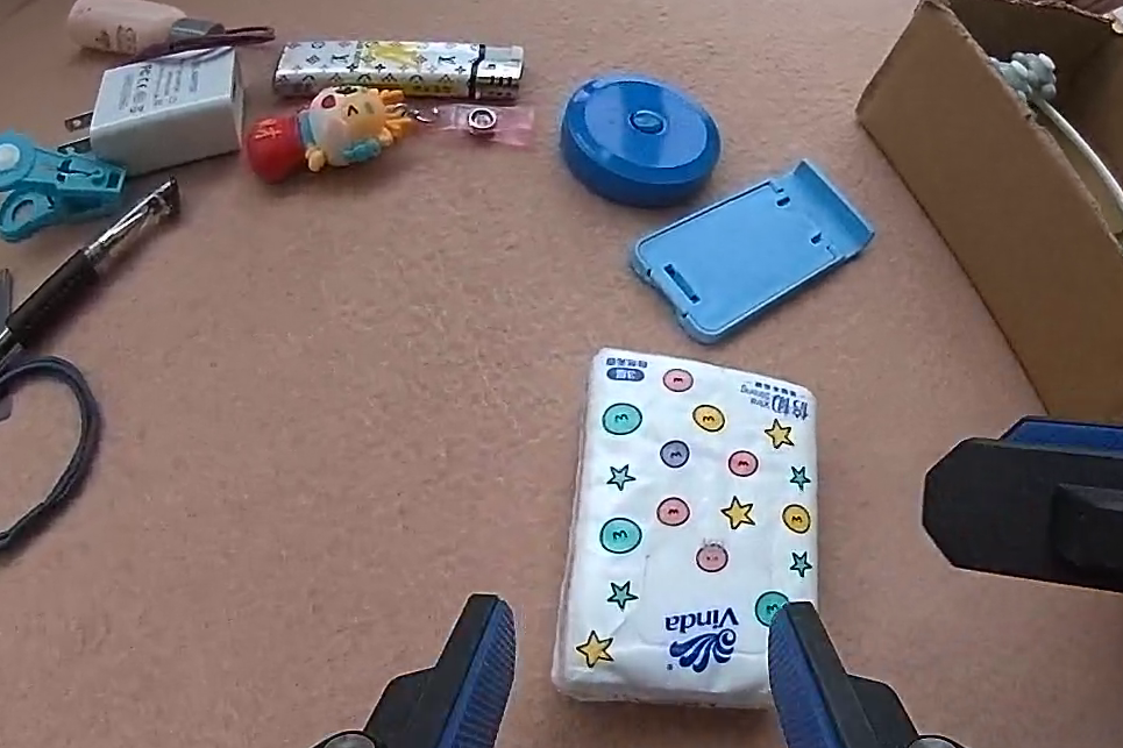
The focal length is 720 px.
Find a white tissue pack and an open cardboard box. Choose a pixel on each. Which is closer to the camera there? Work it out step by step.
White tissue pack: pixel (697, 524), depth ≈ 14.3 cm
Open cardboard box: pixel (1046, 239), depth ≈ 19.4 cm
Comparison: 14.3 < 19.4
Closer: white tissue pack
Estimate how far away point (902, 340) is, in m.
0.214
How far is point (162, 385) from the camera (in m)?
0.152
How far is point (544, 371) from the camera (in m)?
0.179
